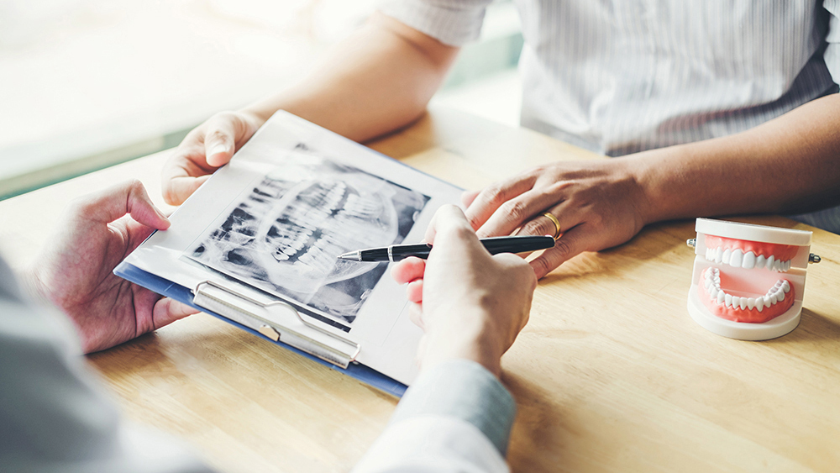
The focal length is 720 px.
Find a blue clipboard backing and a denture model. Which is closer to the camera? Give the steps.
Blue clipboard backing: at (186, 300), depth ≈ 44.4 cm
Denture model: at (748, 279), depth ≈ 49.2 cm
Compare the depths: 44.4 < 49.2
Closer: blue clipboard backing
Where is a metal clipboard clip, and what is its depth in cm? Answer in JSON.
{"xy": [276, 323], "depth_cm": 44.3}
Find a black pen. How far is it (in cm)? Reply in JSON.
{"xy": [426, 249], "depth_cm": 48.4}
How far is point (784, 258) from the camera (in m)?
0.47
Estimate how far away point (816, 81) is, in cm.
63.8
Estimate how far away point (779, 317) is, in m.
0.48
